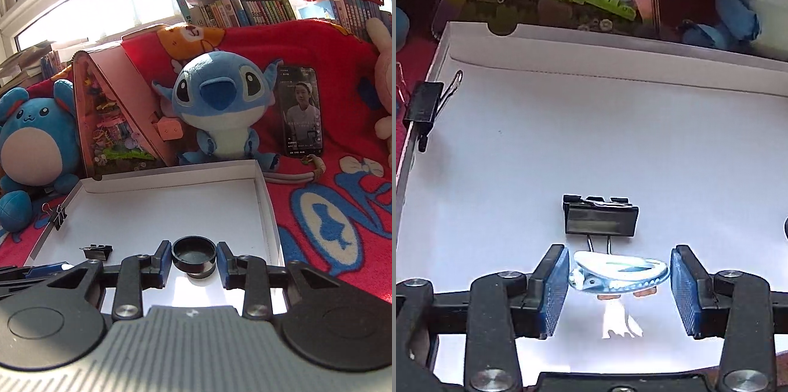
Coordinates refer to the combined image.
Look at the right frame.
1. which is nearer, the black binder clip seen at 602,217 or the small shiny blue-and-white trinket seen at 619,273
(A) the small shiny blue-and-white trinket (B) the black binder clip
(A)
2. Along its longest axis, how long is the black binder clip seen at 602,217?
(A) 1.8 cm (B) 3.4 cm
(B)
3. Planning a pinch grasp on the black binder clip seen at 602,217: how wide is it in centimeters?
1.8 cm.
